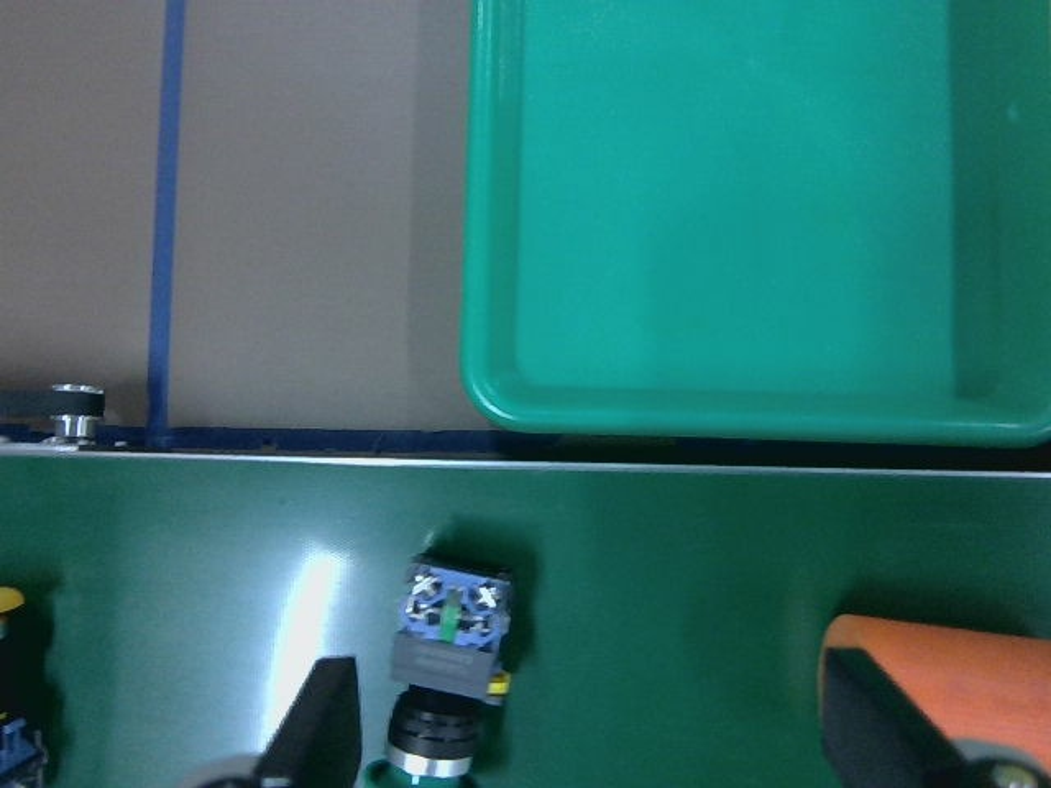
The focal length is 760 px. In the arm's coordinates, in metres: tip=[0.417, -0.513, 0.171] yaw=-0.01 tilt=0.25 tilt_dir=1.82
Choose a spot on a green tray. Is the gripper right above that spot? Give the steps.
Green tray: pixel (761, 220)
Going straight down, the gripper lands at: (585, 599)
Error right in the picture ≈ 0.081 m
Error up in the picture ≈ 0.153 m
Picture right, in the arm's axes = (cos(yaw), sin(yaw)) = (cos(-0.01), sin(-0.01)) = (1.000, -0.010)
Picture up, in the arm's axes = (-sin(yaw), cos(yaw)) = (0.010, 1.000)
Move = error right × picture right + error up × picture up = 0.081 × (1.000, -0.010) + 0.153 × (0.010, 1.000) = (0.083, 0.152) m
Target = tip + move = (0.417, -0.513) + (0.083, 0.152) = (0.500, -0.361) m
Distance to move = √(0.083² + 0.152²) = 0.173 m
Lined up (within 0.02 m)? 0.173 ≥ 0.02, so no
